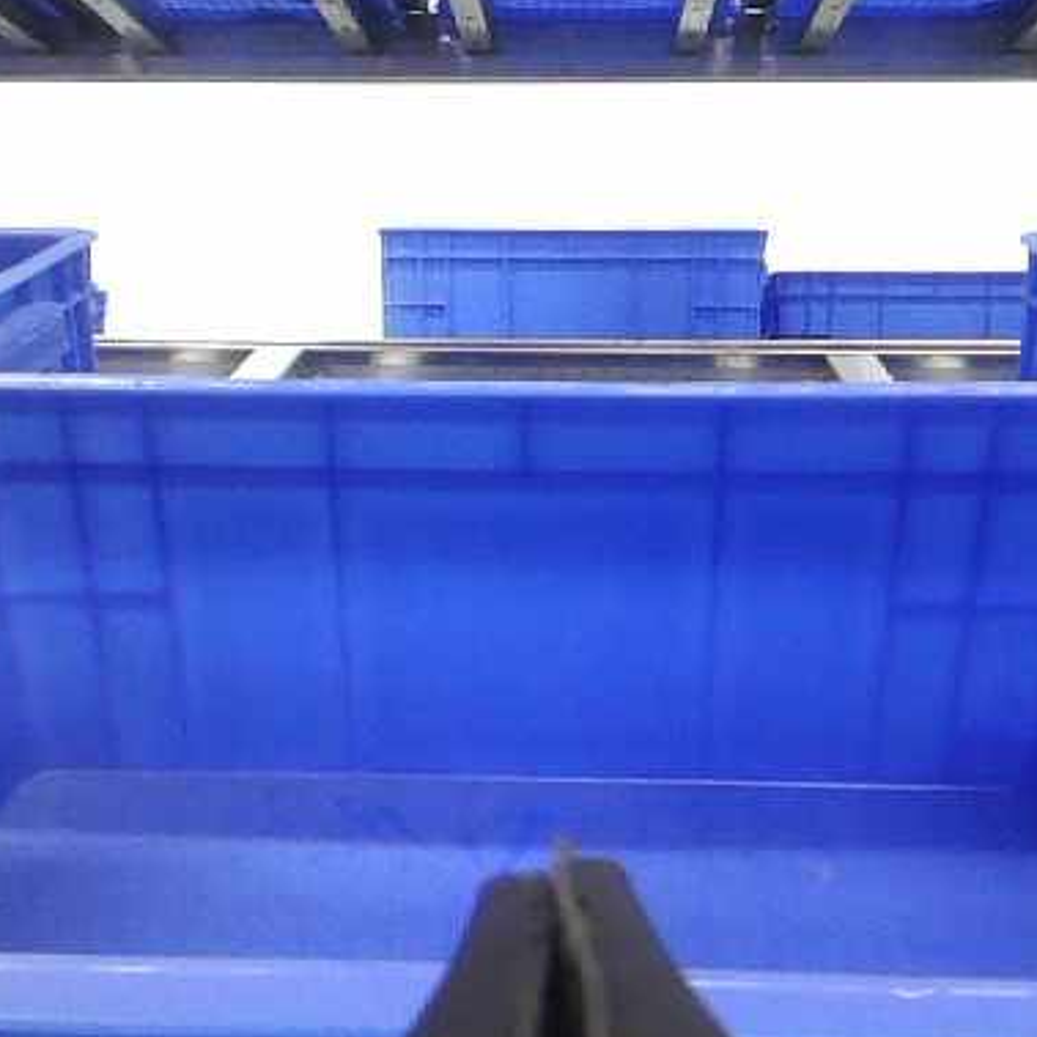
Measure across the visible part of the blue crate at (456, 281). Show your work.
Real size: about 42.1 cm
Opposite edges: (385, 283), (761, 283)
Apparent size = 761 - 385 = 376 px
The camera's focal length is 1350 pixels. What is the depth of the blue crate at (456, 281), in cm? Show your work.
Depth = focal length * real size / apparent size = 1350 * 42.1 / 376 = 151.2 cm
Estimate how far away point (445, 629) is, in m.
0.51
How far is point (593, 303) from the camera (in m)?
1.52
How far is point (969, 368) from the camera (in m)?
1.13
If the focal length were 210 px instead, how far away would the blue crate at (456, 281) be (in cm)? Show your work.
Depth = focal length * real size / apparent size = 210 * 42.1 / 376 = 23.5 cm
